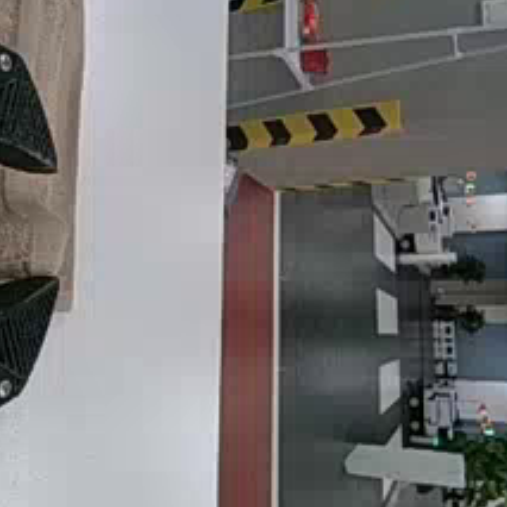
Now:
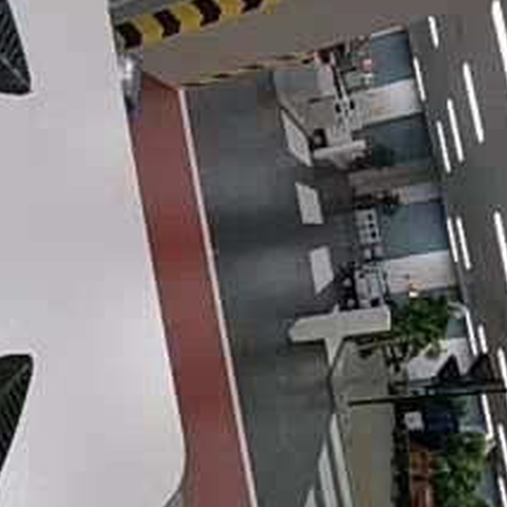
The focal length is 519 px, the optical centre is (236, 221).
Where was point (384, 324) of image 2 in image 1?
[455, 475]
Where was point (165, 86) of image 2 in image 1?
[262, 187]
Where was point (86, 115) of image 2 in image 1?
[163, 475]
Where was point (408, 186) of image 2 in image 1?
[495, 305]
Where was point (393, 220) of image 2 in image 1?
[473, 338]
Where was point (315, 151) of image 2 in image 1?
[401, 255]
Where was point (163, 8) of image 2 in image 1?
[276, 118]
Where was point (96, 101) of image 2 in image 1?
[182, 437]
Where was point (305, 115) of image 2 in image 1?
[397, 218]
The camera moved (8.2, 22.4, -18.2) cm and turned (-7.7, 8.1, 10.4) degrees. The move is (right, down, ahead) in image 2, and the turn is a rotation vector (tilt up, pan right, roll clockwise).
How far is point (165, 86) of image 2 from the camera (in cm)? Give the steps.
Same point in image 1: (262, 187)
Lens distortion: small
Without the rotation = (262, 187) rotated by (7.7, -8.1, -10.4) degrees = (175, 118)
Parallax in y = 118 - 86 = 32 px
Pixels from centre = 118 - 221 = -103 px
Depth = (focal length * move down - pixels from centre * move ahead) / parallax = (519 * 22.4 - (-103) * (-18.2)) / 32 = (11625.6 - 1874.6) / 32 = 9751 / 32 = 304.7 cm
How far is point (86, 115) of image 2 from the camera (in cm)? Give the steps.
Same point in image 1: (163, 475)
Lens distortion: small
Without the rotation = (163, 475) rotated by (7.7, -8.1, -10.4) degrees = (133, 413)
Parallax in y = 413 - 115 = 298 px
Pixels from centre = 413 - 221 = 192 px
Depth = (focal length * move down - pixels from centre * move ahead) / parallax = (519 * 22.4 - 192 * (-18.2)) / 298 = (11625.6 - (-3494.4)) / 298 = 15120 / 298 = 50.7 cm
